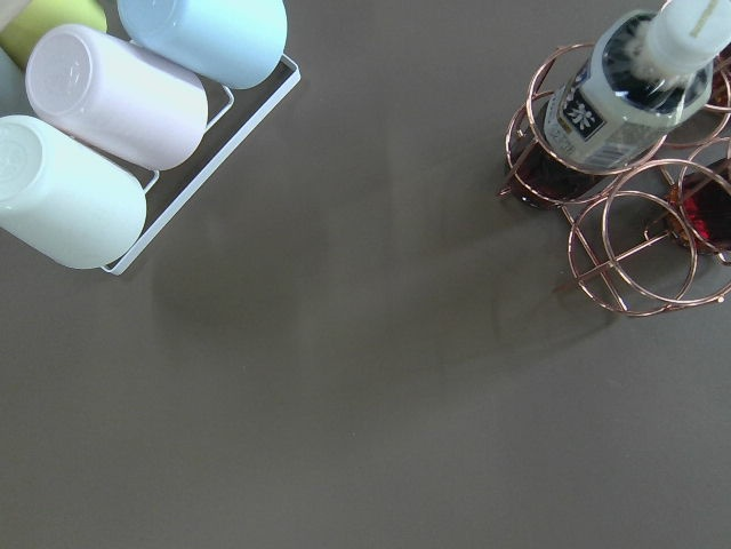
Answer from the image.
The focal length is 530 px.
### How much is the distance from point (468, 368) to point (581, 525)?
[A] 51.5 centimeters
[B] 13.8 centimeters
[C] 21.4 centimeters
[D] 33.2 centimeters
[B] 13.8 centimeters

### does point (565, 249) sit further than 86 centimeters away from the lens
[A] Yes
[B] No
[B] No

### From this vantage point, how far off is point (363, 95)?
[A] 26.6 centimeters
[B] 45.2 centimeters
[B] 45.2 centimeters

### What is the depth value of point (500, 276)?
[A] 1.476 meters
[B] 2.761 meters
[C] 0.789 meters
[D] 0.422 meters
[D] 0.422 meters

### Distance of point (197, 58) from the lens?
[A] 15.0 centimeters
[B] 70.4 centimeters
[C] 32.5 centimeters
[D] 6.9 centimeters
[C] 32.5 centimeters

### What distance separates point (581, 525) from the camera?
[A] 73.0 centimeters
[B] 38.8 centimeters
[B] 38.8 centimeters

